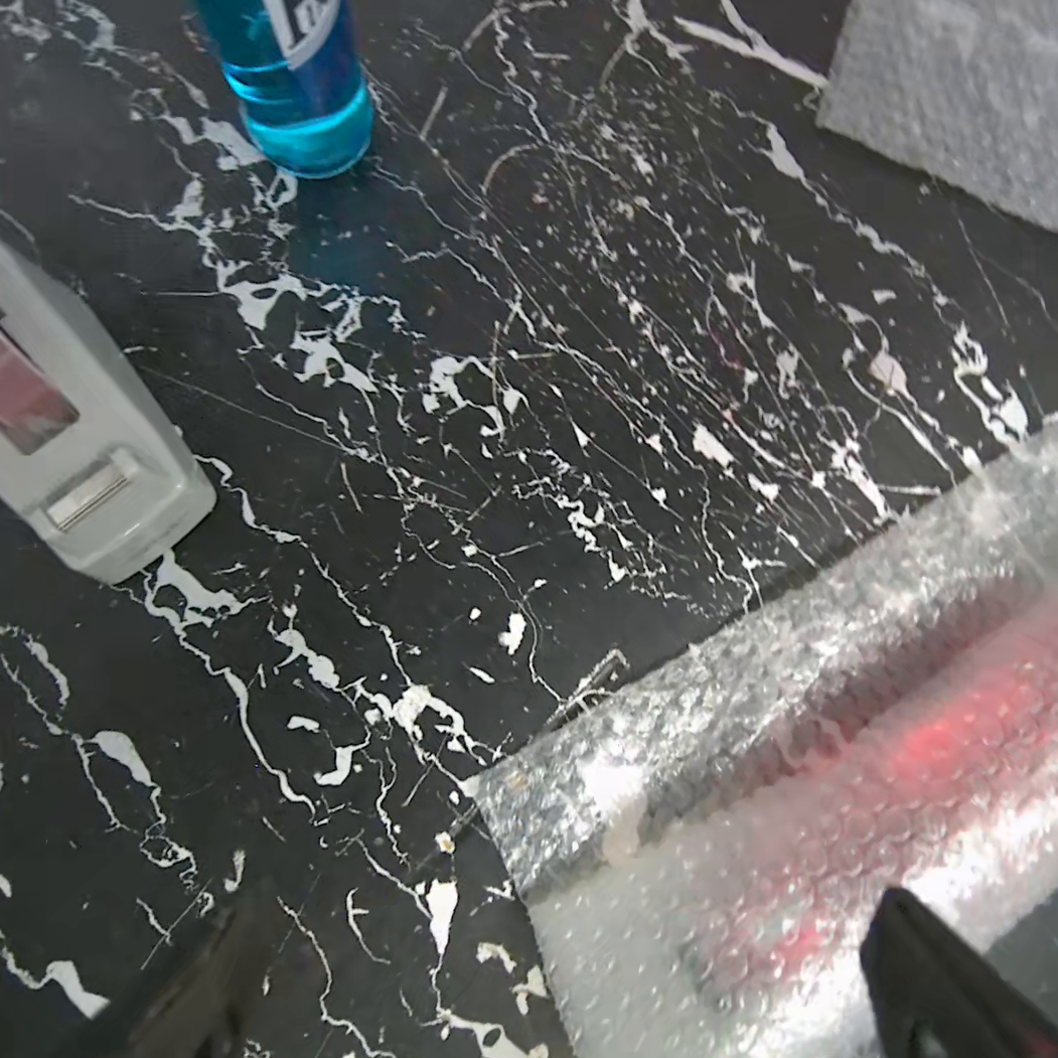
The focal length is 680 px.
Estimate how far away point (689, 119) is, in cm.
32.1
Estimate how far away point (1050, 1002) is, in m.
0.269
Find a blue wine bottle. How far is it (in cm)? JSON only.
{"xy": [275, 8], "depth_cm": 21.9}
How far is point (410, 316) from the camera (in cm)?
28.8
